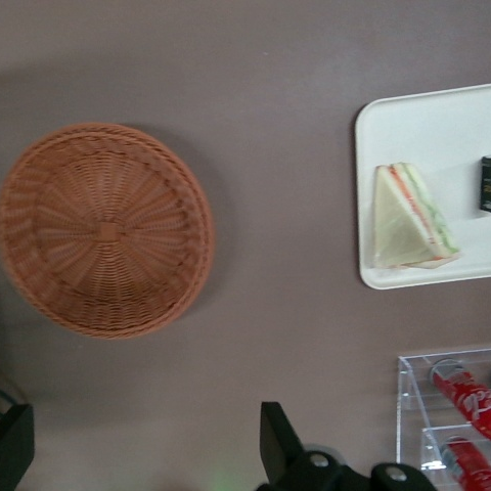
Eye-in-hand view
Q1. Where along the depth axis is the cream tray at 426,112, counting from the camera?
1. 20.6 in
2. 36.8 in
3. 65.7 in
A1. 1

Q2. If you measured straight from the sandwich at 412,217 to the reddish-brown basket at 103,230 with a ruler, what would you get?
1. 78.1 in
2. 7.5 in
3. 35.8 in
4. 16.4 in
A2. 4

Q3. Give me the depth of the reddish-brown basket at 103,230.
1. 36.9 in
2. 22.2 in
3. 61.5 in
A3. 2

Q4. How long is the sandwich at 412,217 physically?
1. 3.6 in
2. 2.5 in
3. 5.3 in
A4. 3

